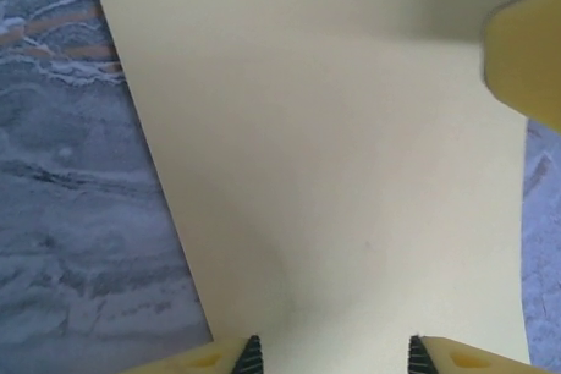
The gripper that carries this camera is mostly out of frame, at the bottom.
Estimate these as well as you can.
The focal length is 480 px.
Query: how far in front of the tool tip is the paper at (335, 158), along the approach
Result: 32 mm
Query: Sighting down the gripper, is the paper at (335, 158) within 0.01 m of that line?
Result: no
